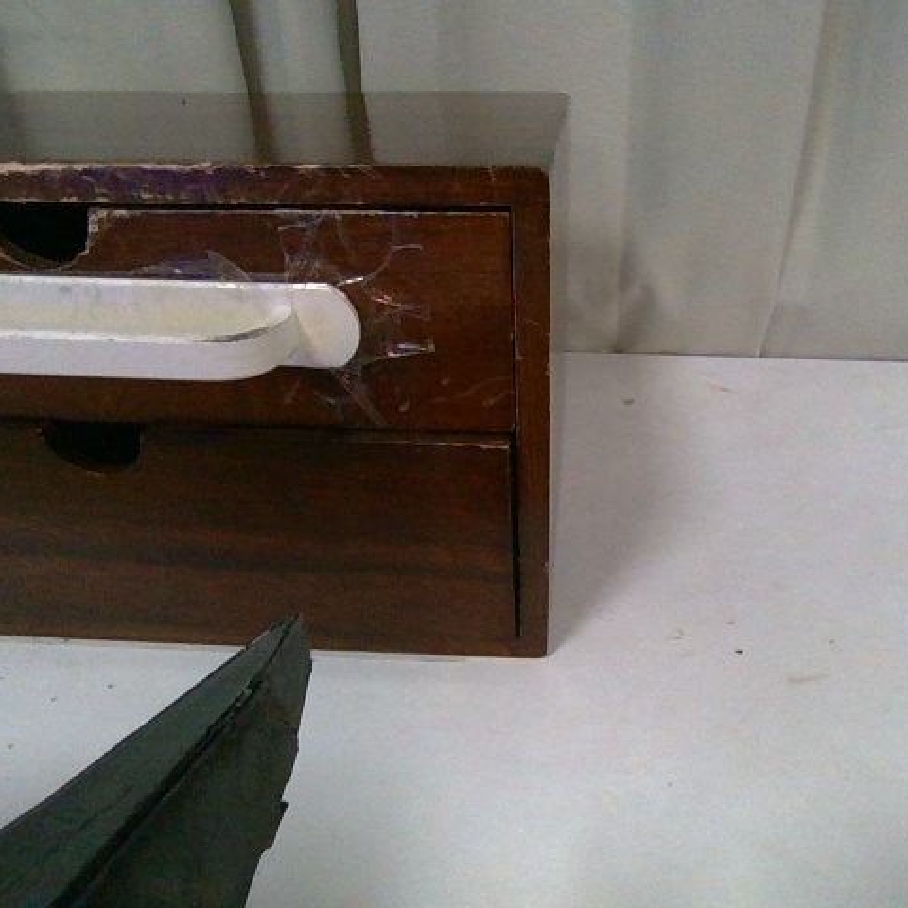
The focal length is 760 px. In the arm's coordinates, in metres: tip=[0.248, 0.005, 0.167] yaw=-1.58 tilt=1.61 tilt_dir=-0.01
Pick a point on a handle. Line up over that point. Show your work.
Handle: at (0, 322)
Spot straight below the gripper: below the image
Error right in the image ≈ -0.191 m
Error up in the image ≈ 0.163 m
Image right, in the arm's axes = (cos(yaw), sin(yaw)) = (cos(-1.58), sin(-1.58)) = (-0.009, -1.000)
Image up, in the arm's axes = (-sin(yaw), cos(yaw)) = (1.000, -0.009)
Move = error right · image right + error up · image up = -0.191 · (-0.009, -1.000) + 0.163 · (1.000, -0.009) = (0.165, 0.190) m
New position = tip + move = (0.248, 0.005) + (0.165, 0.190) = (0.413, 0.195) m
Distance to move = √(0.165² + 0.190²) = 0.252 m
Already lined up (within 0.02 m)? 0.252 ≥ 0.02, so no
